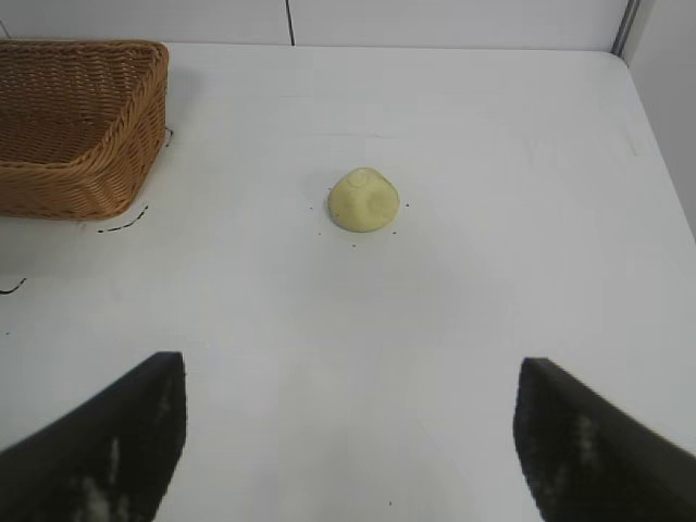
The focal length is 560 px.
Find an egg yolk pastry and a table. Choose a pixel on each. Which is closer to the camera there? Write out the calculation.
Egg yolk pastry: at (364, 199), depth ≈ 46.8 cm
Table: at (489, 162), depth ≈ 54.6 cm
Depths: 46.8 < 54.6
Closer: egg yolk pastry
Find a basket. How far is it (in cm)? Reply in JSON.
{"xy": [76, 125], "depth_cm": 58.7}
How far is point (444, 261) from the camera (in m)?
0.463
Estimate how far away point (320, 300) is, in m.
0.438
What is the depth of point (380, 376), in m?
0.392
